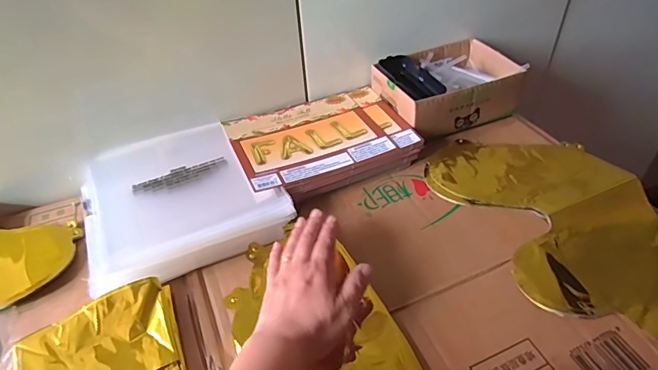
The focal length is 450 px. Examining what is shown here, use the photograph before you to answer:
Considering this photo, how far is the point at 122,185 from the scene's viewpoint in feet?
1.847

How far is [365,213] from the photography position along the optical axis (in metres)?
0.543

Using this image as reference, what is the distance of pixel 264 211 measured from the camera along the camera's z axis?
514 millimetres

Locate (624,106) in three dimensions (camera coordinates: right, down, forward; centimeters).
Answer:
(74.4, -19.9, 113.4)

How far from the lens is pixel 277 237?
0.505m

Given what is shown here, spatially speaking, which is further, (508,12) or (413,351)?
(508,12)

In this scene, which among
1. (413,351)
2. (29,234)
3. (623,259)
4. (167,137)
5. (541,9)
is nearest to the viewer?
(413,351)

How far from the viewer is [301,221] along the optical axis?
0.493m

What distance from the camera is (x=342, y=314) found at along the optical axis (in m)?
0.388

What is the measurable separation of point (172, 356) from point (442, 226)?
0.315 metres

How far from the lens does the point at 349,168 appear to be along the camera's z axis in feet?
1.845

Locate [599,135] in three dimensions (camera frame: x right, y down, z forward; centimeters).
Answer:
(71.3, -12.9, 118.4)

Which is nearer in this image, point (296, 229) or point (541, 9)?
point (296, 229)

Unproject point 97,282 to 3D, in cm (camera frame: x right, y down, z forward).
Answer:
(-23.5, 9.9, 45.6)

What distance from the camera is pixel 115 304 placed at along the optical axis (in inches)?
17.48

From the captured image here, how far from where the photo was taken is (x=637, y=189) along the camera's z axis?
0.525 meters

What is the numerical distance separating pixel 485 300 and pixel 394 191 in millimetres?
180

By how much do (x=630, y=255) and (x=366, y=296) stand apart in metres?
0.277

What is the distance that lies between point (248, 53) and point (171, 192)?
223 millimetres

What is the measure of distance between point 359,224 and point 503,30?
505 mm

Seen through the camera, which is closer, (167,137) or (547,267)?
(547,267)

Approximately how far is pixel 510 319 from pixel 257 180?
313 millimetres

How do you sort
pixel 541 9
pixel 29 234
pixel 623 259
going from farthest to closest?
pixel 541 9, pixel 29 234, pixel 623 259
